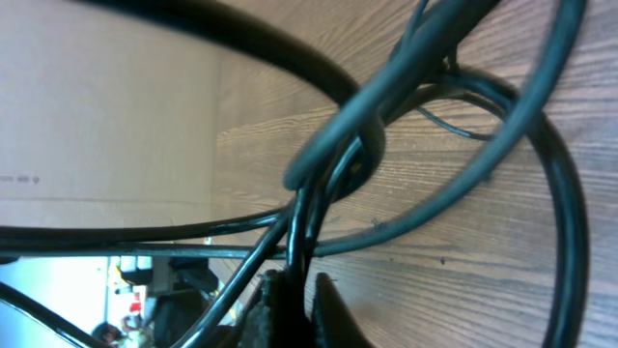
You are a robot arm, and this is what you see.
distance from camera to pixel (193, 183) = 38.6 in
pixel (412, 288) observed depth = 13.1 in
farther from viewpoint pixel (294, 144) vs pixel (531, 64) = pixel (294, 144)
